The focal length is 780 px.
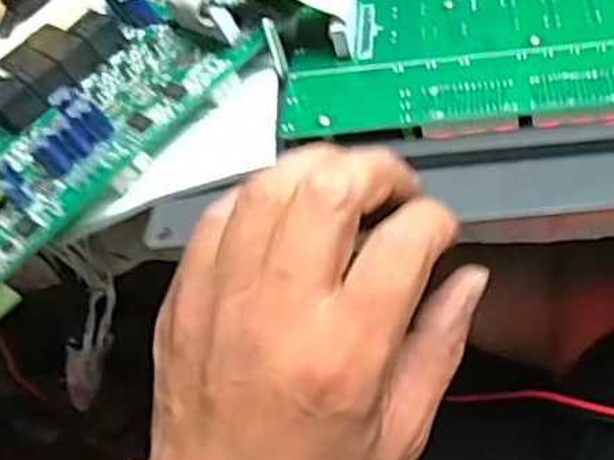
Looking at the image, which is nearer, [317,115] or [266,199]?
[266,199]

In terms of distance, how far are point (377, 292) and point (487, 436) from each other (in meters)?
0.268

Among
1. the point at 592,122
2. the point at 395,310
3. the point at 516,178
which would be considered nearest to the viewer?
the point at 395,310

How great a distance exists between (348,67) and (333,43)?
0.012 metres

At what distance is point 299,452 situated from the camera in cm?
23.6

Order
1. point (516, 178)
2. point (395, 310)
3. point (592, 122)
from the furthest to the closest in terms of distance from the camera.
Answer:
point (516, 178) > point (592, 122) > point (395, 310)

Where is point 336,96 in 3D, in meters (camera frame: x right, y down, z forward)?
(0.013, -0.055, 0.321)

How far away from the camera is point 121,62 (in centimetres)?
36.3

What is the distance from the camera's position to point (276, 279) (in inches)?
9.42

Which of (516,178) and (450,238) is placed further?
(516,178)

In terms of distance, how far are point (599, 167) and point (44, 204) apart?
0.257 metres

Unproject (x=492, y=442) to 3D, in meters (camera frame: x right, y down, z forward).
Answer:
(0.113, 0.129, 0.461)

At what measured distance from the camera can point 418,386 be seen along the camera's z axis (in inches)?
10.48

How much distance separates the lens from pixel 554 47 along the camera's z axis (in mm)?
309

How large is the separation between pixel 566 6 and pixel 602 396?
0.211 meters

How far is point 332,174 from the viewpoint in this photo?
0.790 feet

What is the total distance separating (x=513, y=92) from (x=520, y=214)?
11.7 centimetres

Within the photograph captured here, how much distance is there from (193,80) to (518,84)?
0.132 m

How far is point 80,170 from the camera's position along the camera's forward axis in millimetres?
323

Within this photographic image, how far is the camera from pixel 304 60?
0.340 m

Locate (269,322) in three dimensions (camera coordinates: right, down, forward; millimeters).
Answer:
(-10, 27, 238)

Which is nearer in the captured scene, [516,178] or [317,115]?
[317,115]

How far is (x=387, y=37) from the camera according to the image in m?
0.340
